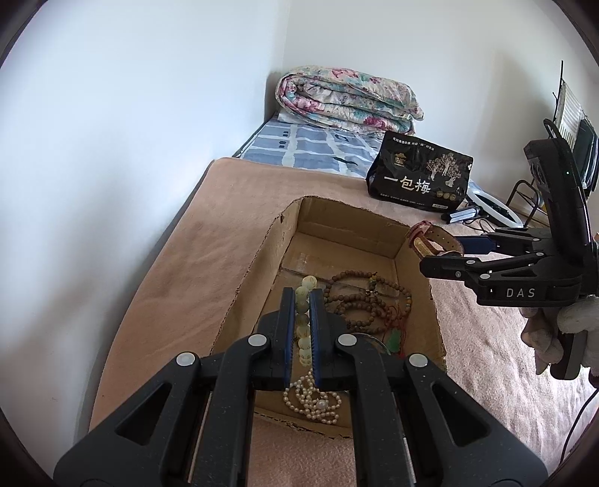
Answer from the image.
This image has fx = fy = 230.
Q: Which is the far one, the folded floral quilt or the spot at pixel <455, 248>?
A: the folded floral quilt
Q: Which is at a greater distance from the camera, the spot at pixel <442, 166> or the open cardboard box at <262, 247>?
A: the spot at pixel <442, 166>
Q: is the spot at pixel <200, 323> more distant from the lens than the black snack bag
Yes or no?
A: no
